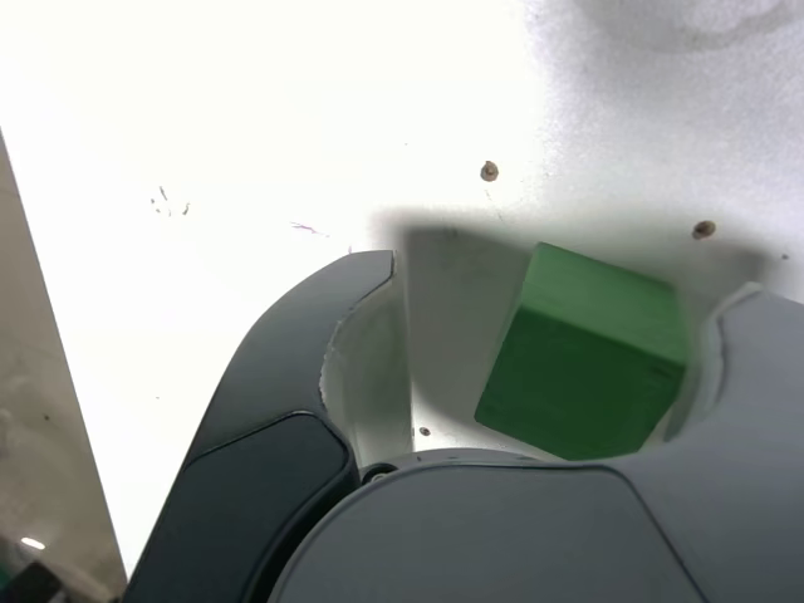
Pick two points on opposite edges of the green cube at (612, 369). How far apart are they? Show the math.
Actual span: about 4.0 cm
Endpoints: (508, 332), (678, 393)
Apparent span = sqrt((678 - 508)^2 + (393 - 332)^2) = 181 px
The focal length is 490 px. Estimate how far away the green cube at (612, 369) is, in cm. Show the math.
Distance = focal length * actual span / apparent span = 490 * 4.0 / 181 = 10.8 cm
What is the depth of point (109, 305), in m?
0.232
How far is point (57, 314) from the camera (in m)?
0.251
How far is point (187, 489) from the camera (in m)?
0.067
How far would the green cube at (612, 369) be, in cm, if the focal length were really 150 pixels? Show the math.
Distance = focal length * actual span / apparent span = 150 * 4.0 / 181 = 3.3 cm
